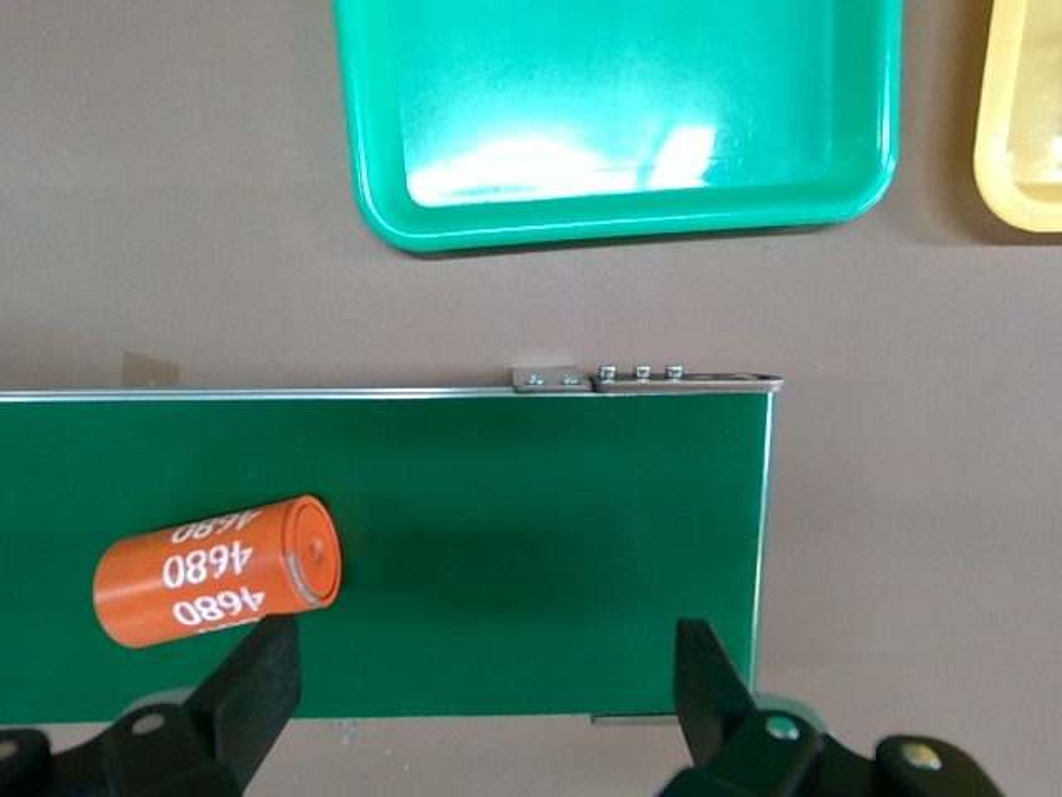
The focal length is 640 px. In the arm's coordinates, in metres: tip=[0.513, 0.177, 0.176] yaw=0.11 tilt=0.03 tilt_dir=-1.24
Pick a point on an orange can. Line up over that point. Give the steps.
Orange can: pixel (218, 572)
Where the gripper would land: (505, 502)
Offset right in the picture ≈ -0.112 m
Offset up in the picture ≈ -0.017 m
Picture right, in the arm's axes = (cos(yaw), sin(yaw)) = (cos(0.11), sin(0.11)) = (0.994, 0.110)
Picture up, in the arm's axes = (-sin(yaw), cos(yaw)) = (-0.110, 0.994)
Move = offset right × picture right + offset up × picture up = -0.112 × (0.994, 0.110) + (-0.017) × (-0.110, 0.994) = (-0.109, -0.029) m
New position = tip + move = (0.513, 0.177) + (-0.109, -0.029) = (0.404, 0.148) m
Length of the move = √((-0.109)² + (-0.029)²) = 0.113 m
Lined up before the move (within 0.02 m)? 0.113 ≥ 0.02, so no
